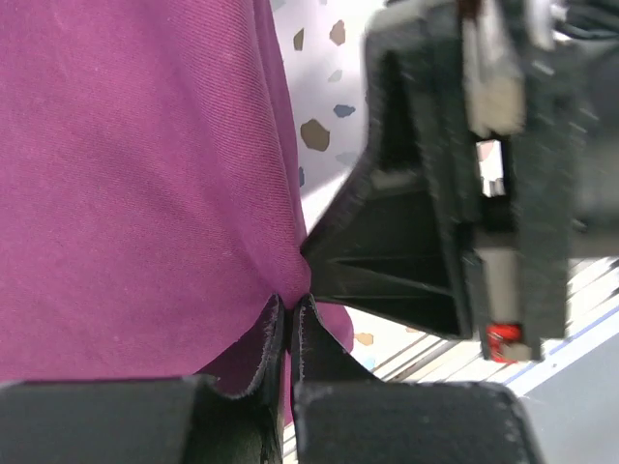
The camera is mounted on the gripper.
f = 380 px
<question>Compare the depth of the surface at (502,233) and the surface at (317,317). Which is farther?</question>
<answer>surface at (317,317)</answer>
<question>Let me know the depth of the surface at (453,309). (Unit: centimetres)</question>
<answer>12.8</answer>
<question>Depth reading at the surface at (572,145) in centimetres?</question>
<answer>6.4</answer>
<question>How do the surface at (599,211) and the surface at (69,93) compare, which is closer to the camera?</question>
<answer>surface at (599,211)</answer>
<question>What depth would a depth sensor at the camera report for the surface at (400,247) in centimetres?</question>
<answer>12.3</answer>
<question>how far is it the surface at (453,309) to the surface at (69,93)
(Unit: centimetres)</question>
<answer>16.0</answer>
